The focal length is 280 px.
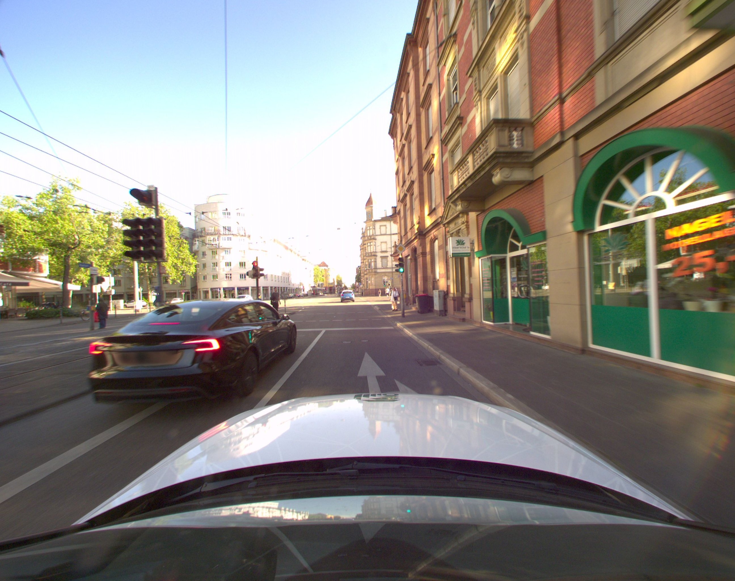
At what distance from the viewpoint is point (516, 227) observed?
278 inches

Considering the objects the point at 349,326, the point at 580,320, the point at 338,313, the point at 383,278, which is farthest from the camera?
the point at 383,278

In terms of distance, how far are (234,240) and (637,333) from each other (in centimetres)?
7126

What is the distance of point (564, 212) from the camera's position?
5.70m

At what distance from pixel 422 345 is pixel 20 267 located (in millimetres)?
32356

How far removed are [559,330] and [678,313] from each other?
2.16 m

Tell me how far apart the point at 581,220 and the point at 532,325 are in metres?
2.89

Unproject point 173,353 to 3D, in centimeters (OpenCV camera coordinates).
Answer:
(-241, 77, 332)

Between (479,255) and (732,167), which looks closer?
(732,167)

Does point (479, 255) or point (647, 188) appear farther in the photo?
point (479, 255)

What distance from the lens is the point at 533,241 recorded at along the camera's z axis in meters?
6.63

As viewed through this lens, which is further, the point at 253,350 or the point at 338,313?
the point at 338,313

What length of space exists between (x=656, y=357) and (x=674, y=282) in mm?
1162

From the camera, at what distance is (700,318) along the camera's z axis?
3.67 m

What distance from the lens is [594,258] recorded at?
5.30 meters

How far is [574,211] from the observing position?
526cm

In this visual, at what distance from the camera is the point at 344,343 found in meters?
8.25

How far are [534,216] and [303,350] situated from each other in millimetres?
6704

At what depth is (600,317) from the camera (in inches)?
204

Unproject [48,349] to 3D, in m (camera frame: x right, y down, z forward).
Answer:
(-9.39, 1.74, 7.97)

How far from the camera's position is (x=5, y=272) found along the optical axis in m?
23.3

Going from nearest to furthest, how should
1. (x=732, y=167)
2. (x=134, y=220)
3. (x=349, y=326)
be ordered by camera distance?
(x=732, y=167) < (x=134, y=220) < (x=349, y=326)

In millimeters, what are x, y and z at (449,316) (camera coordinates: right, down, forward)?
(3426, 1209, 12232)
